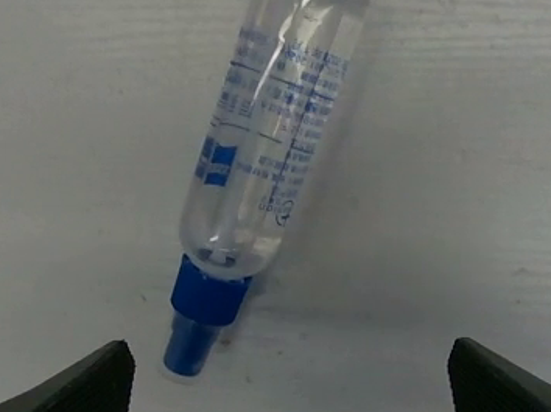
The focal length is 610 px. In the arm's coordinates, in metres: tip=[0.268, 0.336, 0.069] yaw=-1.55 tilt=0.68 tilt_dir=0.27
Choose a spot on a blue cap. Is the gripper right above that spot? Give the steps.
Blue cap: pixel (209, 296)
Where the gripper would land: (327, 285)
Error right in the picture ~ -0.032 m
Error up in the picture ~ 0.002 m
Picture right, in the arm's axes = (cos(yaw), sin(yaw)) = (cos(-1.55), sin(-1.55)) = (0.021, -1.000)
Picture up, in the arm's axes = (-sin(yaw), cos(yaw)) = (1.000, 0.021)
Move = error right * picture right + error up * picture up = -0.032 * (0.021, -1.000) + 0.002 * (1.000, 0.021) = (0.001, 0.032) m
Target = tip + move = (0.268, 0.336) + (0.001, 0.032) = (0.269, 0.368) m
Distance to move = sqrt(0.001**2 + 0.032**2) = 0.032 m
Lined up (within 0.02 m)? 0.032 >= 0.02, so no
